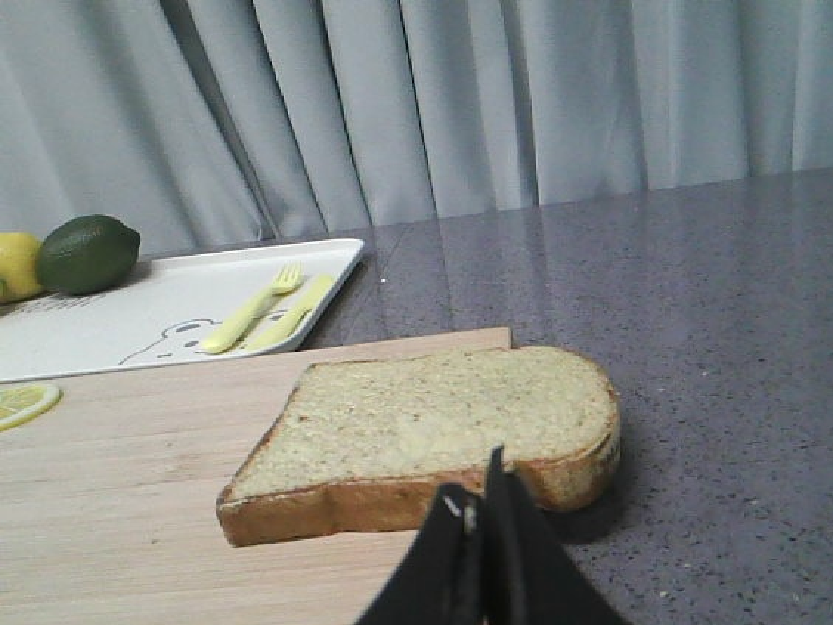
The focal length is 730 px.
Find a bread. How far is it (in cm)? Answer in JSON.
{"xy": [365, 439], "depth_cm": 28.0}
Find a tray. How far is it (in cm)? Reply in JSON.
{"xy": [142, 324], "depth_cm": 55.3}
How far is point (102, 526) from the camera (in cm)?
27.9
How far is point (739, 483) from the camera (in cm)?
27.6
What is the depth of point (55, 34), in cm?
70.8
